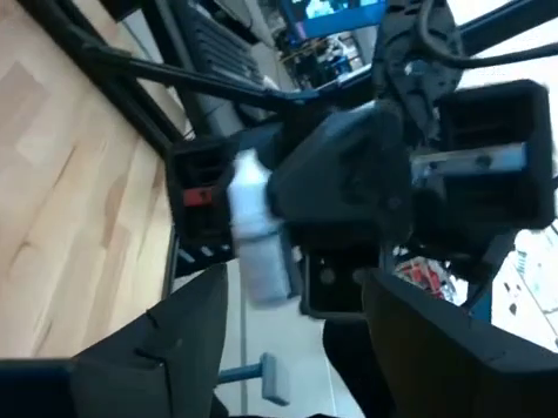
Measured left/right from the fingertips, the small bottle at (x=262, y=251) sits 1.0 cm left.
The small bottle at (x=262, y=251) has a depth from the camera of 11.8 cm.
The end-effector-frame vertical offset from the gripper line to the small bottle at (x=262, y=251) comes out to 0.4 cm up.
